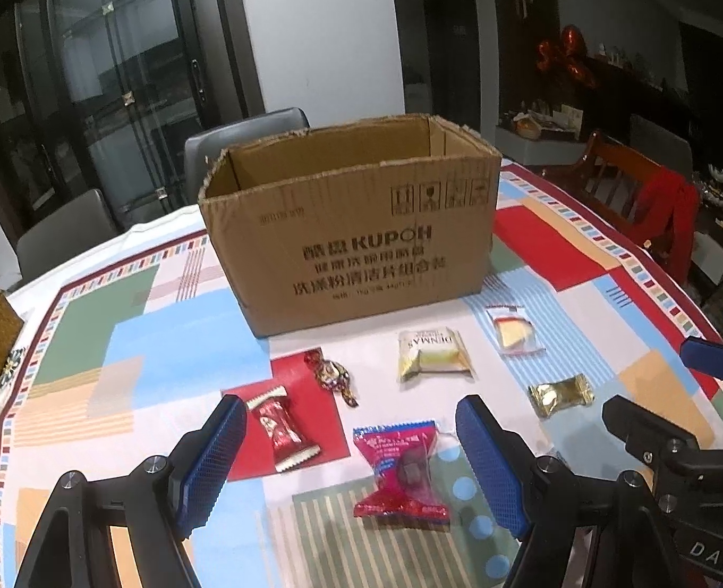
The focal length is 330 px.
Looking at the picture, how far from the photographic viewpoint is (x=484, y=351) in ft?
0.886

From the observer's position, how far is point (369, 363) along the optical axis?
0.898 feet

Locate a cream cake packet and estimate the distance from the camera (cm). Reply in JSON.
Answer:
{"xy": [432, 355], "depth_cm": 24.3}

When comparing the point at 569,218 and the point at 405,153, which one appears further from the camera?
the point at 569,218

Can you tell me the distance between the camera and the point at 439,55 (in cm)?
262.9

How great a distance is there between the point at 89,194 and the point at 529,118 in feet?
8.170

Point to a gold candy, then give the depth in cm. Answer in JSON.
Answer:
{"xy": [562, 395], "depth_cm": 21.5}

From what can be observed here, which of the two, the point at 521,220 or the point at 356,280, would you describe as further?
the point at 521,220

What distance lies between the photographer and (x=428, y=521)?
0.171 meters

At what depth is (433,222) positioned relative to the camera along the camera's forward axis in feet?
0.824

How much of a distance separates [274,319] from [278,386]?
0.062m

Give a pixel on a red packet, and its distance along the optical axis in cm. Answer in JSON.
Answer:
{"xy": [400, 470], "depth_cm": 17.5}

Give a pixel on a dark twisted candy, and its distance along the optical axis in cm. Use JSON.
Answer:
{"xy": [334, 377], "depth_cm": 24.8}

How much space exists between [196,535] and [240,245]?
22.1 centimetres

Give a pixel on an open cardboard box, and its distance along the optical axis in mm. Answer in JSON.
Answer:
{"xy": [355, 228], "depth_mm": 242}

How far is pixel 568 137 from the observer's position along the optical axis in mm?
1951

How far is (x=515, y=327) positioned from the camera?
273mm

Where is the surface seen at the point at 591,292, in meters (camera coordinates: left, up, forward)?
(-0.263, 0.006, 0.307)

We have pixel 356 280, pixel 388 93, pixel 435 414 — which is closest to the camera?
pixel 435 414

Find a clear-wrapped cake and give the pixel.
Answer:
(515, 332)

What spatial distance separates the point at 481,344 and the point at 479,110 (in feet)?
9.240

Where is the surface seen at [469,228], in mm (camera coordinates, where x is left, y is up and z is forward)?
(-91, 55, 261)

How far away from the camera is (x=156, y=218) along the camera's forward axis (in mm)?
1381
